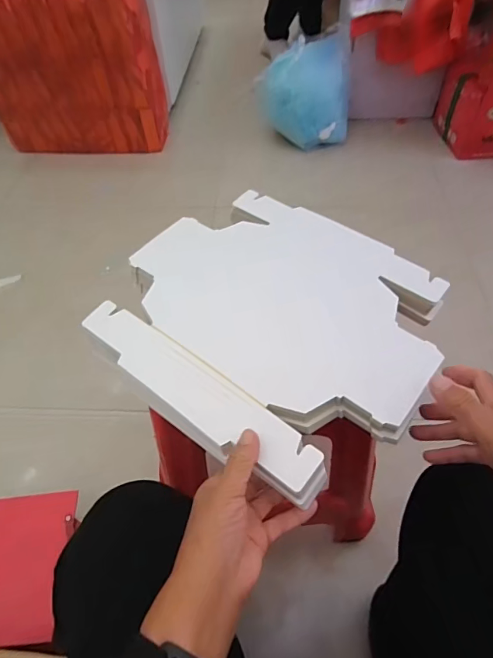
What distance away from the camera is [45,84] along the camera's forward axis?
1.53 m

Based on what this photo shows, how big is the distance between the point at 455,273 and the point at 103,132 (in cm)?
136.6

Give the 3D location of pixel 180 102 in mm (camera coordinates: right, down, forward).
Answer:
(-292, -1006, 1915)

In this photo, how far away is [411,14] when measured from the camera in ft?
4.69

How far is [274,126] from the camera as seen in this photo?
164.8 centimetres

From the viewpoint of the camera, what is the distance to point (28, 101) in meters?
1.58

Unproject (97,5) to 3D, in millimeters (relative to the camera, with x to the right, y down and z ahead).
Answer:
(-457, -995, 1325)

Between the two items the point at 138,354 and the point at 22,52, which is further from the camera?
the point at 22,52

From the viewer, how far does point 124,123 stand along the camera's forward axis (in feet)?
5.36

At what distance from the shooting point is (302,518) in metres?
0.41

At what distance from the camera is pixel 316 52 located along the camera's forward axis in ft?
5.02

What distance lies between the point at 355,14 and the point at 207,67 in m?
0.97

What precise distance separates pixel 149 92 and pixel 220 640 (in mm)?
1684

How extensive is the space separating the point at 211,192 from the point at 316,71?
567mm

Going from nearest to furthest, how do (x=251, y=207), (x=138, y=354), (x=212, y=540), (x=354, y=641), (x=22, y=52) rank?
1. (x=212, y=540)
2. (x=138, y=354)
3. (x=251, y=207)
4. (x=354, y=641)
5. (x=22, y=52)

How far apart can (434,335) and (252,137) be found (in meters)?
1.06

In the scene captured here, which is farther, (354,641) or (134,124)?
(134,124)

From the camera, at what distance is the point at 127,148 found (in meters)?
1.71

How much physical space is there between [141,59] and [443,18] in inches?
39.62

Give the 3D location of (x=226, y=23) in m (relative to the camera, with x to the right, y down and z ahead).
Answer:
(-0.104, -1.580, 2.230)

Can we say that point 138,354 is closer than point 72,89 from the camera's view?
Yes

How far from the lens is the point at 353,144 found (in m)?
1.68

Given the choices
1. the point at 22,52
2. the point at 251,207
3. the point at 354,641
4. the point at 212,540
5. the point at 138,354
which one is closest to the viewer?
the point at 212,540
